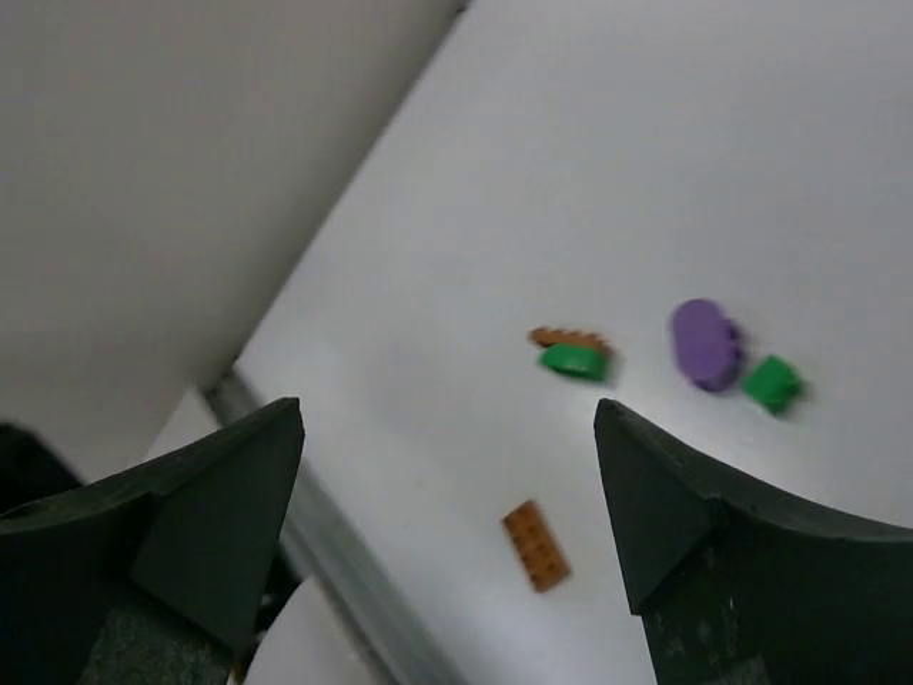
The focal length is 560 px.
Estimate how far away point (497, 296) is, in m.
0.561
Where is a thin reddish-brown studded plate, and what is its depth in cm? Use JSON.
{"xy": [544, 562], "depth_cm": 43.2}
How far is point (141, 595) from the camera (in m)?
0.077
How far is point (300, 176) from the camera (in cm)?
80.7
